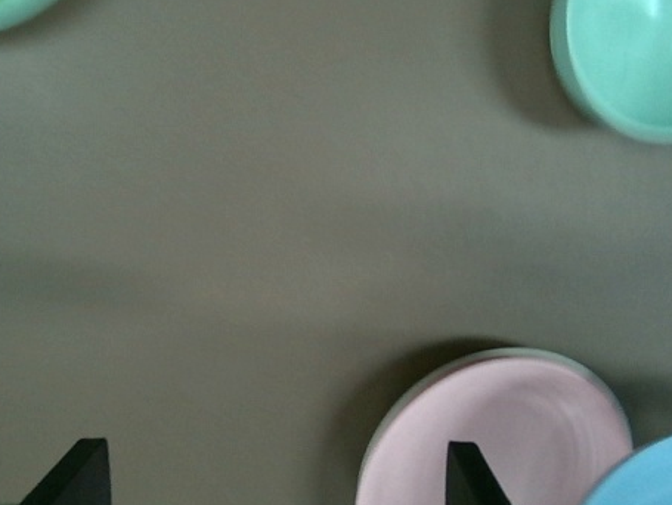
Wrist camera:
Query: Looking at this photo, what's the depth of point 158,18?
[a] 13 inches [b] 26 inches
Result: [a] 13 inches
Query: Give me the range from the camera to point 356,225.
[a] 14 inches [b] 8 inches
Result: [a] 14 inches
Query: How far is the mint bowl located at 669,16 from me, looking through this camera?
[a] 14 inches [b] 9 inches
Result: [a] 14 inches
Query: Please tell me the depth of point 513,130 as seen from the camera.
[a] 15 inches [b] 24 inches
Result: [a] 15 inches
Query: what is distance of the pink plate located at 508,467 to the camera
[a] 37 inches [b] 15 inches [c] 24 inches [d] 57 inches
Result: [b] 15 inches
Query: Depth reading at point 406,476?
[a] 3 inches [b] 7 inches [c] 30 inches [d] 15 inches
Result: [d] 15 inches
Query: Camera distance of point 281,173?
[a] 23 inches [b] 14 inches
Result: [b] 14 inches
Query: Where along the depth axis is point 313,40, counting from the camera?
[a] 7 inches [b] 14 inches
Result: [b] 14 inches
